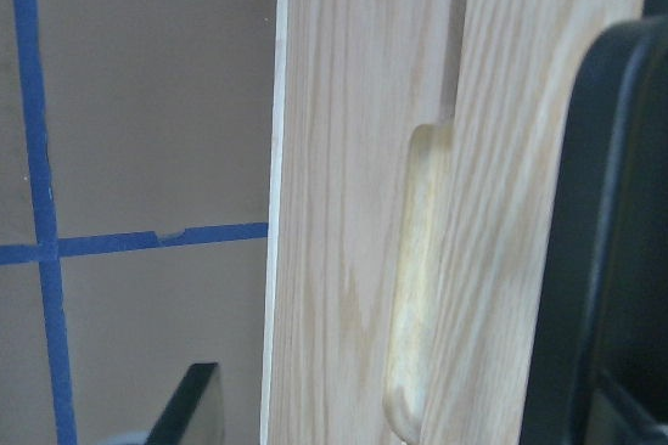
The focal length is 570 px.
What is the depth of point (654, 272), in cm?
13.0
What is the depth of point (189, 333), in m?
0.346
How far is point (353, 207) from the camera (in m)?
0.257
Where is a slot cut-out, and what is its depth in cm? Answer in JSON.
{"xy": [414, 288], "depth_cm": 22.4}
